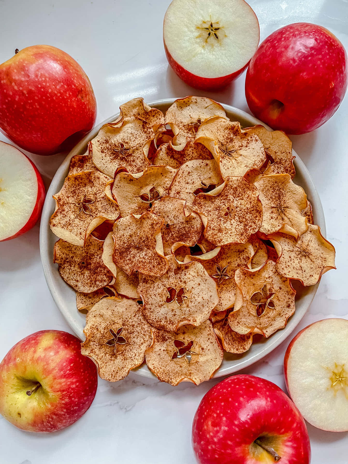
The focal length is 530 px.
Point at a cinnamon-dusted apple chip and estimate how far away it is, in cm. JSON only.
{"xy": [115, 337], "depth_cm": 40.1}
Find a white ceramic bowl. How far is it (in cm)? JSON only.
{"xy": [70, 295], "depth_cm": 41.0}
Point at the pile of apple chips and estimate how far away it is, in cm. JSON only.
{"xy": [182, 238], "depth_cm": 39.4}
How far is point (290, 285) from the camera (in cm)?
39.7
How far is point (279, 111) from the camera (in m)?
0.398
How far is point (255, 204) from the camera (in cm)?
38.9
